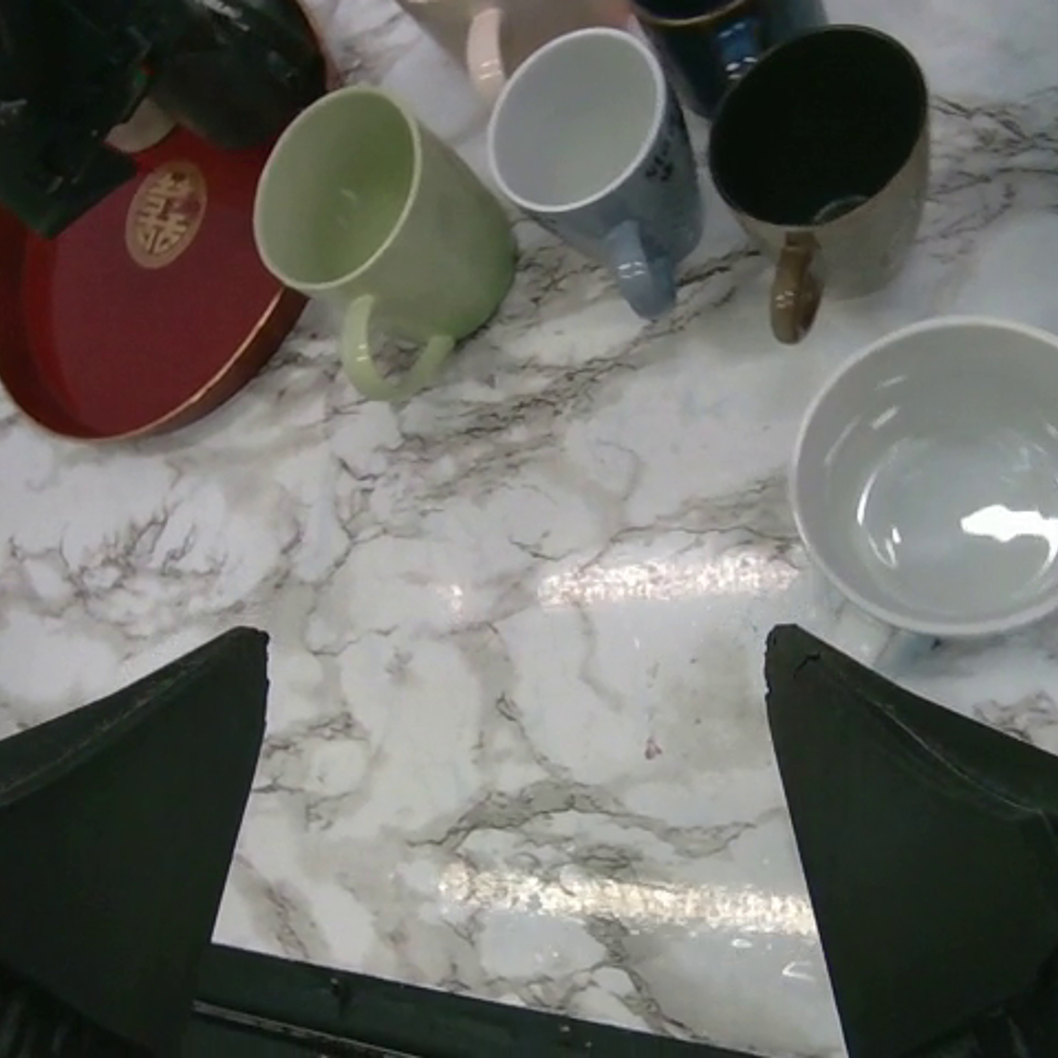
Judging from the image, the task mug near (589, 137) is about 3.7 inches long.
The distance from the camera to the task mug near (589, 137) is 13.0 inches.
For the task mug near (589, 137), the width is 2.3 inches.
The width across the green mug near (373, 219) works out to 4.5 inches.
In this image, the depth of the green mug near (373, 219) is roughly 15.6 inches.
